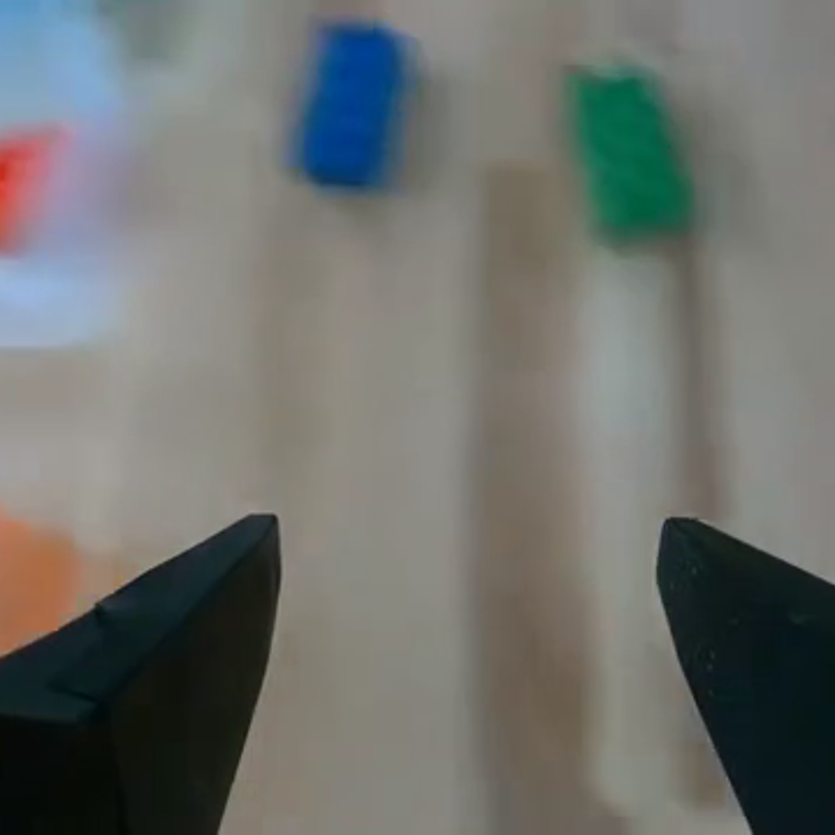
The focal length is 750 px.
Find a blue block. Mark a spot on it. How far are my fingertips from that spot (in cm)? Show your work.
Where the fingertips would meet: pixel (485, 556), depth ≈ 11.0 cm
Blue block: pixel (351, 114), depth ≈ 29.0 cm
Forward = object depth - fingertip depth = 29.0 - 11.0 = 18.0 cm
Right of the fingertips ≈ -3.5 cm
Down from the fingertips ≈ -13.9 cm
Distance = sqrt(forward^2 + right^2 + down^2) = sqrt(18.0^2 + (-3.5)^2 + (-13.9)^2) = 23.0 cm
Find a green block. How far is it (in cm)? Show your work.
Pixel: (639, 186)
Edges: (580, 162), (675, 141)
Apparent size = sqrt((675 - 580)^2 + (162 - 141)^2) = 97 px
Real size ≈ 3.3 cm
Depth = focal length * real size / apparent size = 750 * 3.3 / 97 = 25.5 cm
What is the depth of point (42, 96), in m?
0.339
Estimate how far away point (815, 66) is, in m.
0.284
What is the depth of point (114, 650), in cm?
6.6
